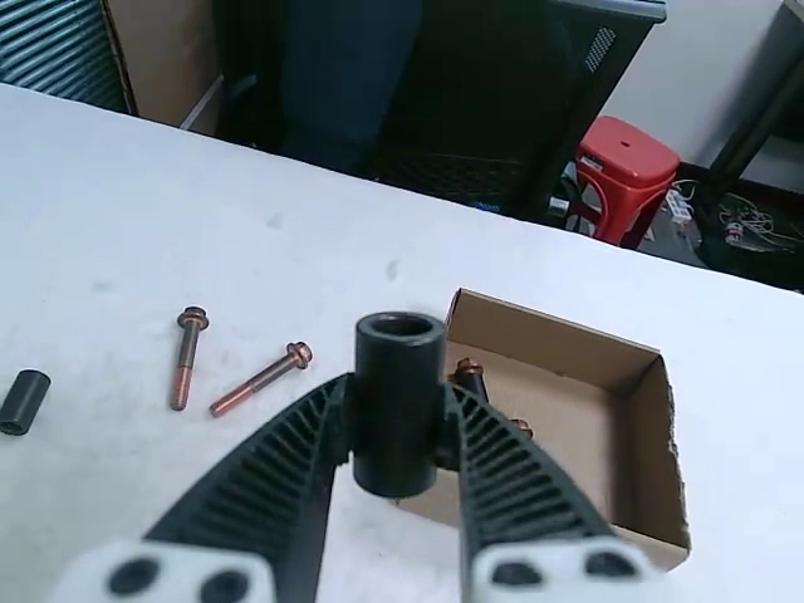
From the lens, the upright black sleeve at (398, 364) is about 12cm away.
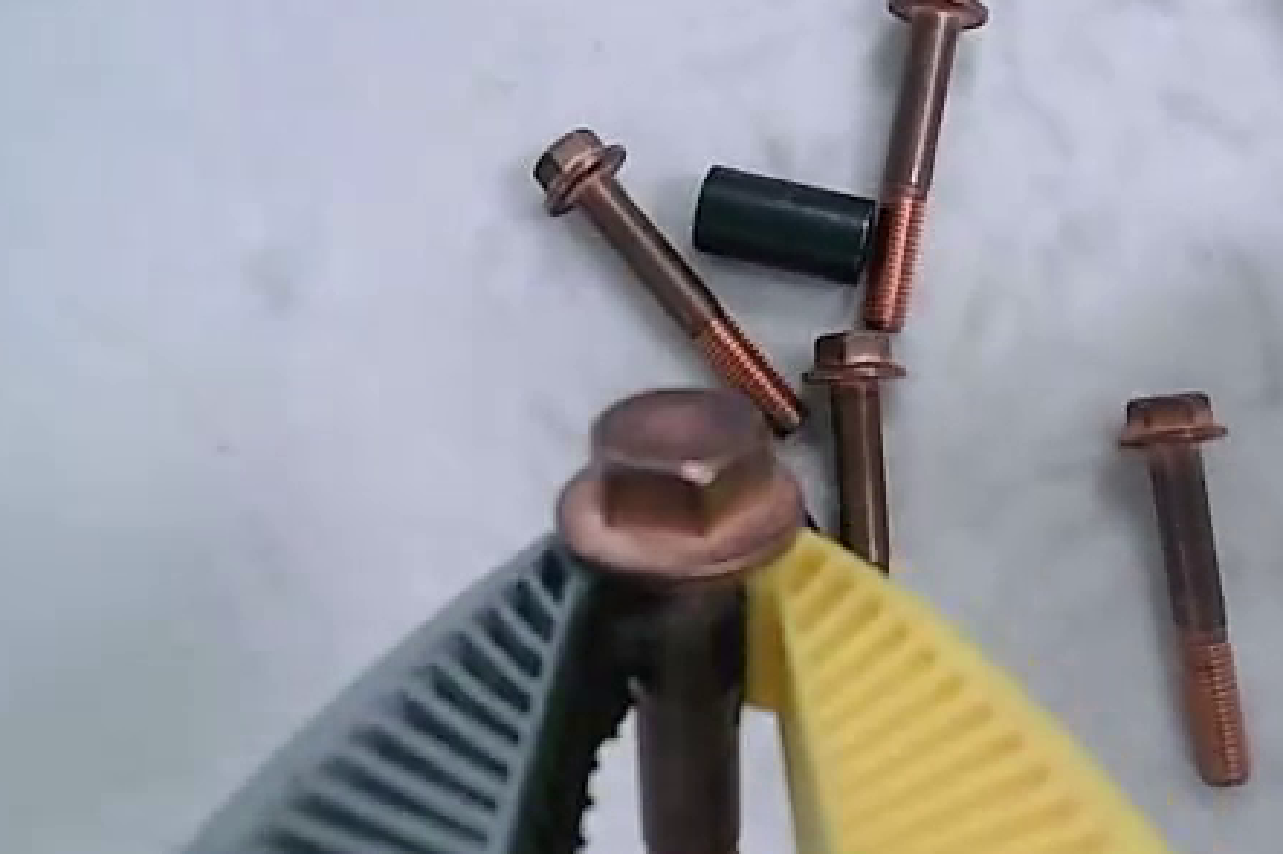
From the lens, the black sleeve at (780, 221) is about 26cm away.
